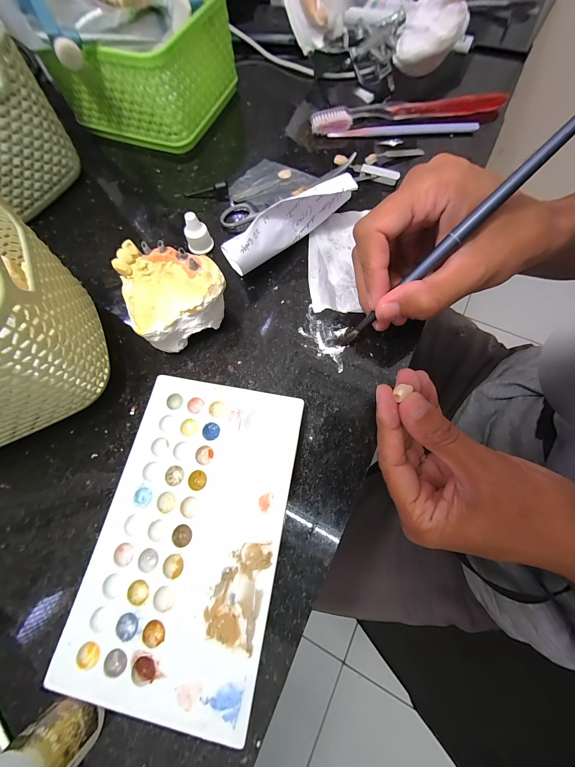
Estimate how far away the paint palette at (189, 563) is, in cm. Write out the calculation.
Opposite edges: (249, 390), (146, 722)
Actual size parallel to the image plane ~ 18.9 cm
Size in the image = sqrt((249 - 146)**2 + (722 - 390)**2) = 348 px
Focal length ~ 270 px
Distance from the camera = focal length * actual size / size in the image = 270 * 18.9 / 348 = 14.7 cm
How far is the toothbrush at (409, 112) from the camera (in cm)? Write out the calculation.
Opposite edges: (310, 123), (507, 101)
Actual size parallel to the image plane ~ 19.1 cm
Size in the image = sqrt((507 - 310)**2 + (123 - 101)**2) = 198 px
Distance from the camera = focal length * actual size / size in the image = 270 * 19.1 / 198 = 26.0 cm
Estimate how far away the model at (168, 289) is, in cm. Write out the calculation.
Opposite edges: (121, 288), (225, 288)
Actual size parallel to the image plane ~ 6.9 cm
Size in the image = 225 - 121 = 104 px
Distance from the camera = focal length * actual size / size in the image = 270 * 6.9 / 104 = 17.9 cm
